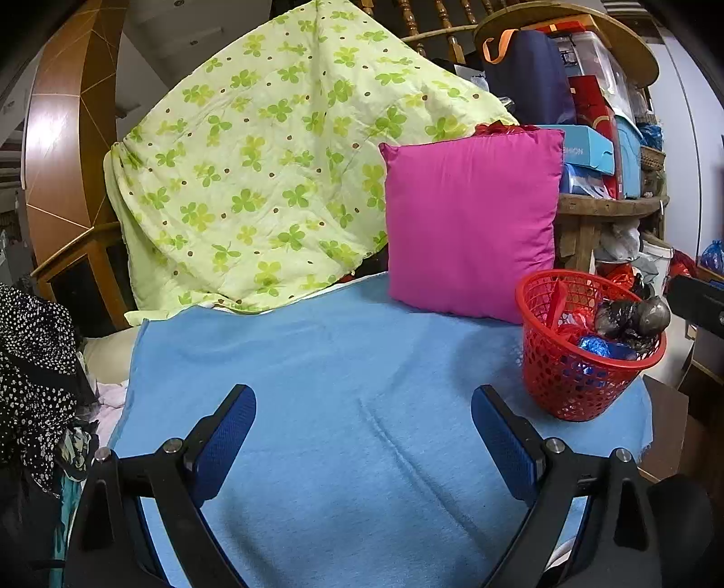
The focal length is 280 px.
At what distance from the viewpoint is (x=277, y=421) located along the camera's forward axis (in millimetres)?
389

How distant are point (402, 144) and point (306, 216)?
0.466 m

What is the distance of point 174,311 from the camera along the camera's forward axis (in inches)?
27.84

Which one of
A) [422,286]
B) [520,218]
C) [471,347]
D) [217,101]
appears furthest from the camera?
[217,101]

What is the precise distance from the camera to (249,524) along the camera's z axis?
0.234 m

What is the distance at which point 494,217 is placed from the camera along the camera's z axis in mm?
425

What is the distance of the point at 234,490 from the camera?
279 millimetres

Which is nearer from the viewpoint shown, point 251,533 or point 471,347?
point 251,533

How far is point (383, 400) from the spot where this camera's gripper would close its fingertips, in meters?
0.287

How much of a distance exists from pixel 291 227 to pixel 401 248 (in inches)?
21.91

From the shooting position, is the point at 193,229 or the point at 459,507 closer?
the point at 459,507

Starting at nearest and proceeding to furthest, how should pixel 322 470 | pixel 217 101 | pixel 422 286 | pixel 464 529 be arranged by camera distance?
pixel 464 529 → pixel 322 470 → pixel 422 286 → pixel 217 101

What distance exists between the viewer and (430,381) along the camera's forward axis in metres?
0.415

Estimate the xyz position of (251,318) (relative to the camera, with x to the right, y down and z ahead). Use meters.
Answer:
(-0.302, 0.026, 0.734)

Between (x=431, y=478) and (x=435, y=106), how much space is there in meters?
0.843

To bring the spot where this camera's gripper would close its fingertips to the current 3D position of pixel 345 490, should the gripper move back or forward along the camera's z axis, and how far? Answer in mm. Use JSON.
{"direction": "forward", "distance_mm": 142}

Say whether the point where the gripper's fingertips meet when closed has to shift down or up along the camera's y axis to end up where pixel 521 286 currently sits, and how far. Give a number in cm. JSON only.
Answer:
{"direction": "up", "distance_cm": 6.7}

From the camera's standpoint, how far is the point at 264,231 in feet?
3.184

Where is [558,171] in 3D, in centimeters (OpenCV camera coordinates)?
(35.0, -24.3, 34.9)

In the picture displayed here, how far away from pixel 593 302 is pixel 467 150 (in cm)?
36.4

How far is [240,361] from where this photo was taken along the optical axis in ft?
1.839

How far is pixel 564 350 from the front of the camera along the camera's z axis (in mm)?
239

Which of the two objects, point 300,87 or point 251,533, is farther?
point 300,87

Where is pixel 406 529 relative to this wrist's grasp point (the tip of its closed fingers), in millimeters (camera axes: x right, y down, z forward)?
(48, 190, 84)

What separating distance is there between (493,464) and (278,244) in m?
0.946

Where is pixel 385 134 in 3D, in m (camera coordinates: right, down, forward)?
(0.078, -0.525, 0.712)

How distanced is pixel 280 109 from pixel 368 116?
0.432 m
